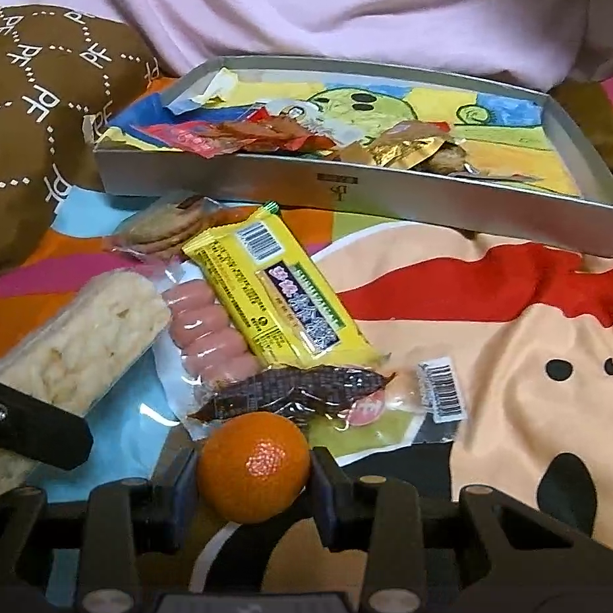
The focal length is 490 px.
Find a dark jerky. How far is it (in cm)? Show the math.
Location: (289, 391)
Edges: (213, 396), (381, 388)
Span in pixels = sqrt((381 - 213)^2 + (396 - 388)^2) = 168 px
True span: about 7.5 cm
Distance from the camera = focal length * true span / span in pixels = 490 * 7.5 / 168 = 21.9 cm
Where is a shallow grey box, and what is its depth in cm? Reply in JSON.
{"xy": [590, 222], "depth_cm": 22.5}
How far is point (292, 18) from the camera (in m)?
0.427
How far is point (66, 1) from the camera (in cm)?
42.6
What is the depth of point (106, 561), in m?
0.066
